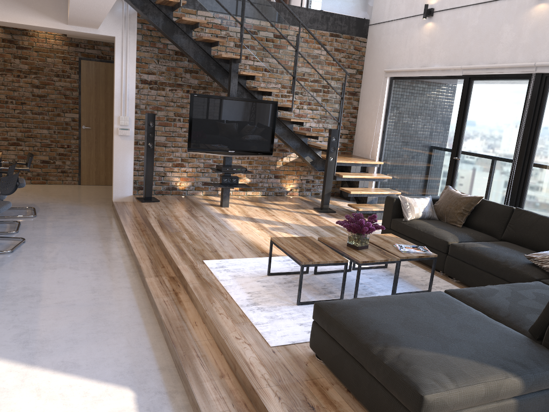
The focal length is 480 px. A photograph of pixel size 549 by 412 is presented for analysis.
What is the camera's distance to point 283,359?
285 centimetres

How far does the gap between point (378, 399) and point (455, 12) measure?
543 centimetres

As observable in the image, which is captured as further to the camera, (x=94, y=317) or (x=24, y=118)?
(x=24, y=118)

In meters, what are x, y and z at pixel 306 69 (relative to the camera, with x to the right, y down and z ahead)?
(0.44, -1.97, 6.50)

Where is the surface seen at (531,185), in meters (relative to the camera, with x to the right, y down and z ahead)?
(2.81, -0.30, 5.20)

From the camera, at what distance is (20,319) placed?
3.44m

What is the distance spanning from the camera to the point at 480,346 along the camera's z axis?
243cm

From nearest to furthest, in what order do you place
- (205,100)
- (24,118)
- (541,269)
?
(541,269) → (205,100) → (24,118)

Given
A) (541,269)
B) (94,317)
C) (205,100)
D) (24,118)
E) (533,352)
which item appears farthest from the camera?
(24,118)

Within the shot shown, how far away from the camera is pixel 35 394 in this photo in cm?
265

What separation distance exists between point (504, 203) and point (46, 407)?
197 inches

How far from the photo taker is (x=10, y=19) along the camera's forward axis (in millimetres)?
5848

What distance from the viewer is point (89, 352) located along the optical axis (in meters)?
3.11

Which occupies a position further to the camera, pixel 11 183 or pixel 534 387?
pixel 11 183

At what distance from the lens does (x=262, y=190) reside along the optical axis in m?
7.75

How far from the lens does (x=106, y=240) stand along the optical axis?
543 centimetres

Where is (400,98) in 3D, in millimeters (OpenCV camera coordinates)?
(1905, -1732, 7173)

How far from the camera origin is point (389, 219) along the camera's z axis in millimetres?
5379

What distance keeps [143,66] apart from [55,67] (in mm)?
2095

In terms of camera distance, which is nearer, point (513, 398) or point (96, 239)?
point (513, 398)

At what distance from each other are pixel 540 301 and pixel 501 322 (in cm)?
48

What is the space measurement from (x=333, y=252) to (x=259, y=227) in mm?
2066

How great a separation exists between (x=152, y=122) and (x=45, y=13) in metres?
1.83
